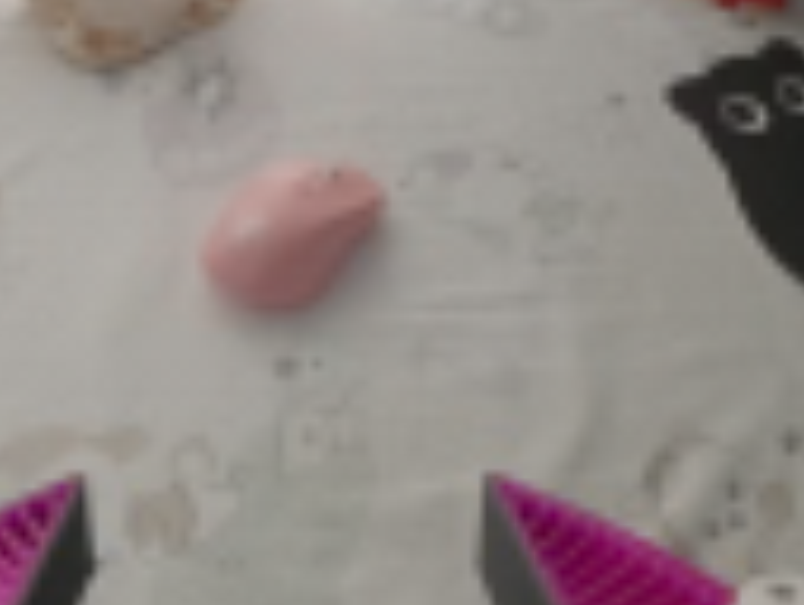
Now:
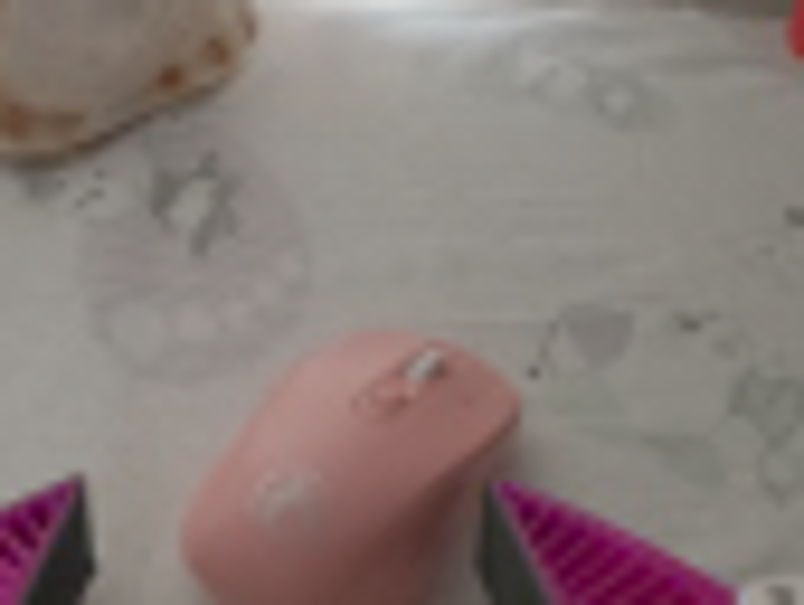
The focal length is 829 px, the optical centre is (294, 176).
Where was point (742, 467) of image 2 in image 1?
[524, 244]
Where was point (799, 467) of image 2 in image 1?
[564, 248]
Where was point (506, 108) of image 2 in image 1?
[421, 24]
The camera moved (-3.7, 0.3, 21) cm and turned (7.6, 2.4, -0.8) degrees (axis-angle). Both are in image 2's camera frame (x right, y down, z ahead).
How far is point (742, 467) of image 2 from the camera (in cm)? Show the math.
In image 1: (524, 244)
Lens distortion: too large to triangulate
Estimated depth: about 22.4 cm
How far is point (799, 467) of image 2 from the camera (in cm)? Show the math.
In image 1: (564, 248)
Lens distortion: too large to triangulate
Estimated depth: about 22.1 cm
